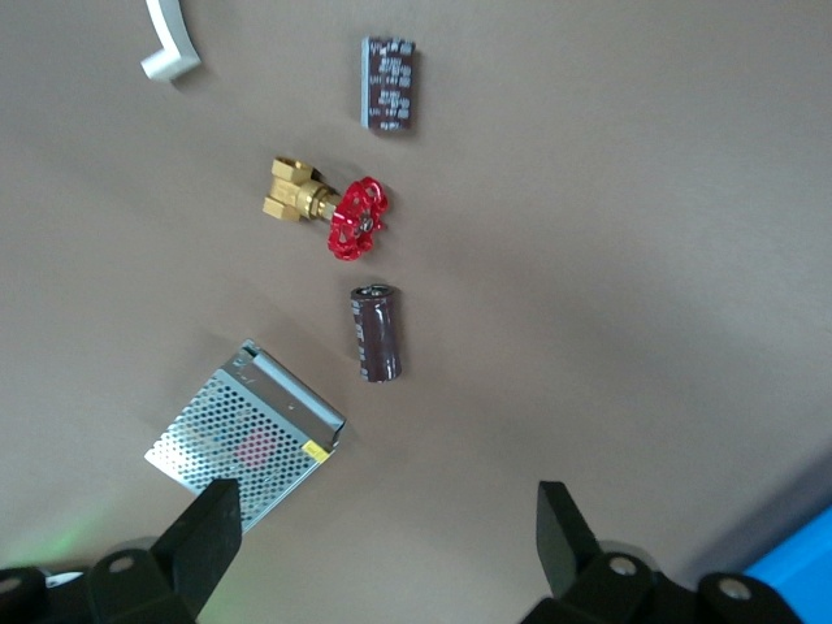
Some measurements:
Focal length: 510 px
Laterally, the white curved bracket lies away from the gripper tips by 12.8 centimeters left.
Relative to the end effector, the brown electrolytic capacitor at pixel (x=373, y=302) falls on the left.
Looking down the gripper's axis, the fingertips are behind the brown electrolytic capacitor at pixel (x=373, y=302) by 16.8 centimeters.
In the pointing direction, the distance still to close between the jaws and the white curved bracket is 13.8 centimeters.
